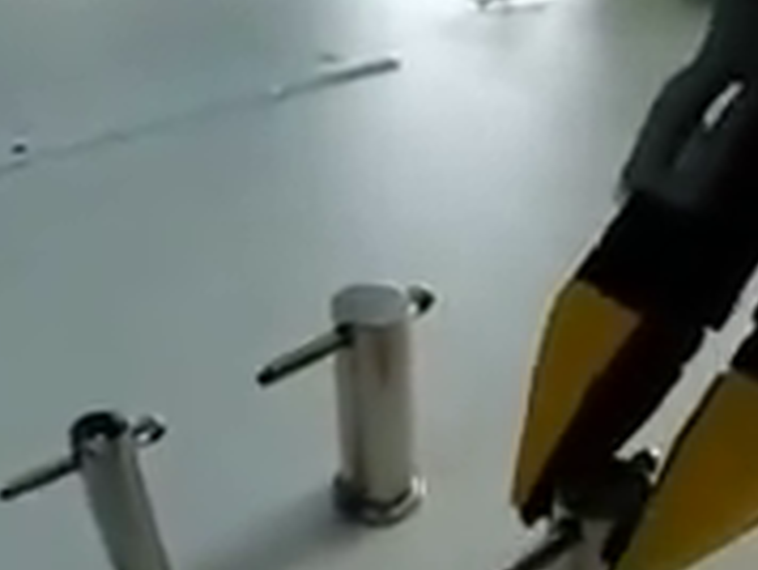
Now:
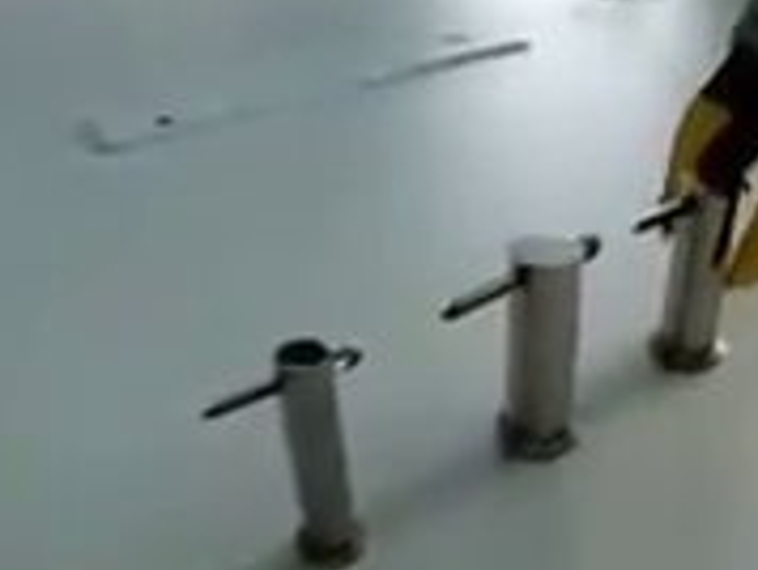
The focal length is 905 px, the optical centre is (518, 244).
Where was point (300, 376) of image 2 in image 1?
[98, 452]
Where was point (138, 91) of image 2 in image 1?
[4, 115]
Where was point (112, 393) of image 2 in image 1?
out of view
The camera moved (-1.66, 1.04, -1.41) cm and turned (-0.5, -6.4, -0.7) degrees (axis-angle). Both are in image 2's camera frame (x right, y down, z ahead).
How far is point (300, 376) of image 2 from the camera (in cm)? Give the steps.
Match in image 1: (98, 452)
Lens distortion: too large to triangulate
Estimated depth ~ 19.3 cm
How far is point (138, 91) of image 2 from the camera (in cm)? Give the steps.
Match in image 1: (4, 115)
Lens distortion: too large to triangulate
Estimated depth ~ 53.0 cm
